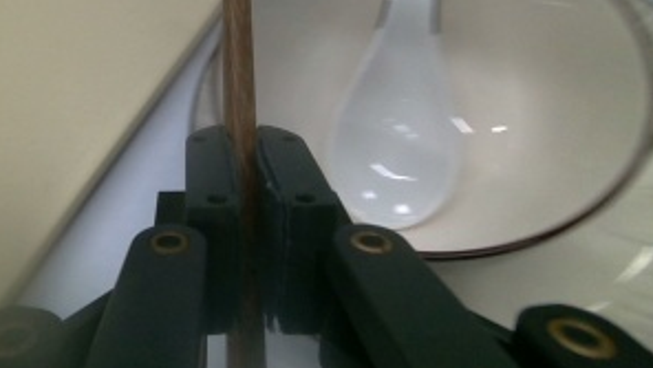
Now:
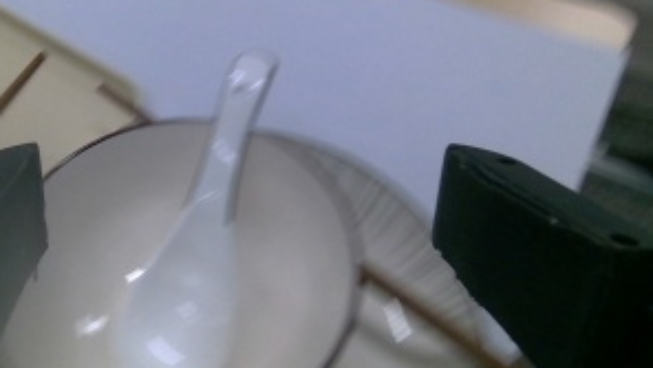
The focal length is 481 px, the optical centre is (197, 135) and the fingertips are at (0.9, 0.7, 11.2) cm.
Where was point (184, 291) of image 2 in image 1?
[396, 113]
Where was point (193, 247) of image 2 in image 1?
[397, 66]
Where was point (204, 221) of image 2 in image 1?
[406, 35]
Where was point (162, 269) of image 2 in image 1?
[366, 94]
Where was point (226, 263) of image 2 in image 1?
[437, 75]
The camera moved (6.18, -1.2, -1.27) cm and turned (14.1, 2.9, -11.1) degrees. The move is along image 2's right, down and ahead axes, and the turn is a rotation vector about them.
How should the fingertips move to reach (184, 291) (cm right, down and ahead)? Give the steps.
In image 1: (396, 113)
Lens distortion: small
With the camera's turn undone = (396, 113) rotated by (-14.1, -2.9, 11.1) degrees = (362, 268)
Parallax in x = 362 - 184 = 178 px
Pixels from centre = 362 - 197 = 165 px
Depth = (focal length * move right - pixels from centre * move ahead) / parallax = (481 * 6.18 - 165 * (-1.27)) / 178 = (2972.58 - (-209.55)) / 178 = 3182.13 / 178 = 17.9 cm
Right of the camera = (x - centre x) * depth / focal length = (184 - 197) * 17.9 / 481 = -0.5 cm
Down from the camera = (y - centre y) * depth / focal length = (291 - 135) * 17.9 / 481 = 5.8 cm
From the fingertips = (right, down, depth) - fingertips = (-0.5, 5.8, 17.9) - (0.9, 0.7, 11.2) = (-1.4, 5.1, 6.7) cm
Between the fingers? no
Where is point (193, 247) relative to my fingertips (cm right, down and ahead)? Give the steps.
In image 1: (397, 66)
Lens distortion: small
With the camera's turn undone = (397, 66) rotated by (-14.1, -2.9, 11.1) degrees = (368, 221)
Parallax in x = 368 - 193 = 175 px
Pixels from centre = 368 - 197 = 171 px
Depth = (focal length * move right - pixels from centre * move ahead) / parallax = (481 * 6.18 - 171 * (-1.27)) / 175 = (2972.58 - (-217.17)) / 175 = 3189.75 / 175 = 18.2 cm
Right of the camera = (x - centre x) * depth / focal length = (193 - 197) * 18.2 / 481 = -0.2 cm
Down from the camera = (y - centre y) * depth / focal length = (247 - 135) * 18.2 / 481 = 4.2 cm
From the fingertips = (right, down, depth) - fingertips = (-0.2, 4.2, 18.2) - (0.9, 0.7, 11.2) = (-1.1, 3.5, 7.0) cm
Between the fingers? no
